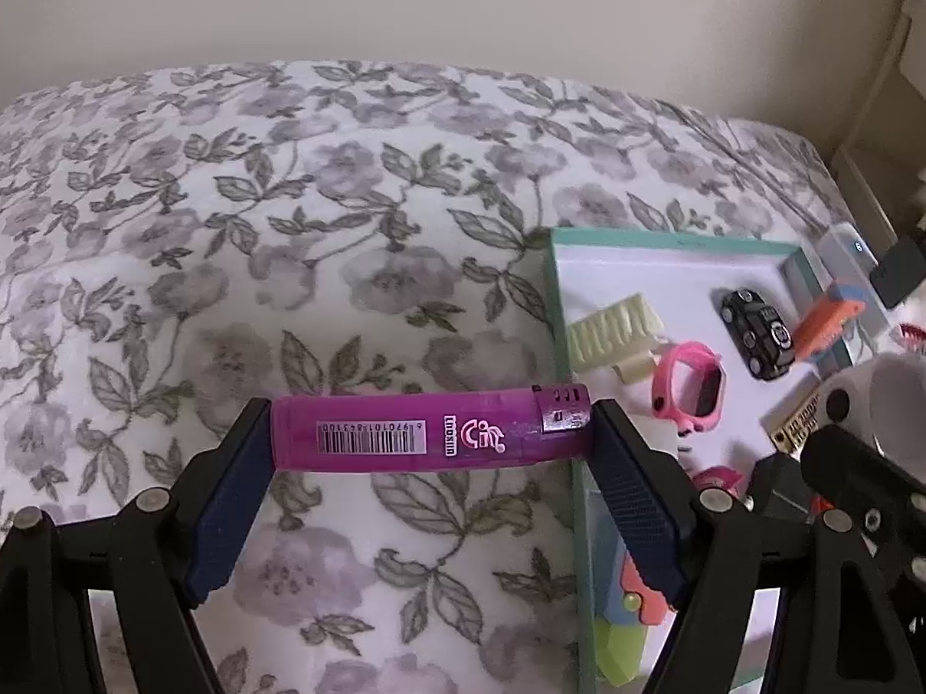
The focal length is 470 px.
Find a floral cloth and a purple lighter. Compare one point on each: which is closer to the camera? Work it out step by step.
Floral cloth: pixel (144, 254), depth: about 32.7 cm
Purple lighter: pixel (535, 423), depth: about 10.7 cm
Comparison: 10.7 < 32.7
Closer to the camera: purple lighter
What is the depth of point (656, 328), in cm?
22.9
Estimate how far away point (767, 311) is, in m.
0.261
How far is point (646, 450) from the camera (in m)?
0.087
